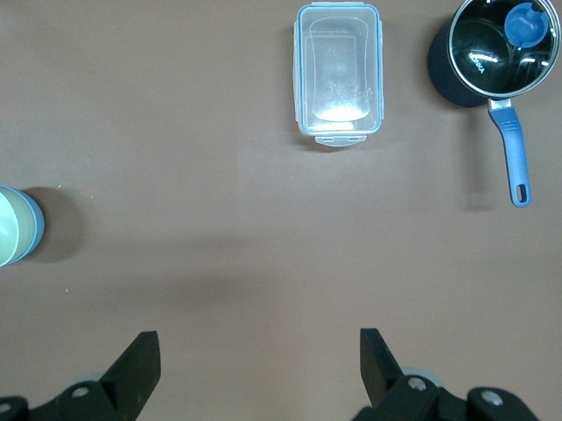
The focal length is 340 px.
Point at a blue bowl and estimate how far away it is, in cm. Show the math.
Location: (39, 231)
Edge pixels: (22, 192), (22, 258)
Apparent size = 258 - 192 = 66 px
Real size ~ 10.7 cm
Depth = focal length * real size / apparent size = 340 * 10.7 / 66 = 55.1 cm
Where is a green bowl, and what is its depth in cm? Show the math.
Location: (10, 226)
Edge pixels: (22, 192), (22, 258)
Apparent size = 258 - 192 = 66 px
Real size ~ 10.7 cm
Depth = focal length * real size / apparent size = 340 * 10.7 / 66 = 55.1 cm
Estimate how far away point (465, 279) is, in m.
0.627
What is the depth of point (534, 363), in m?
0.641
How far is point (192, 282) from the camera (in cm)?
61.7
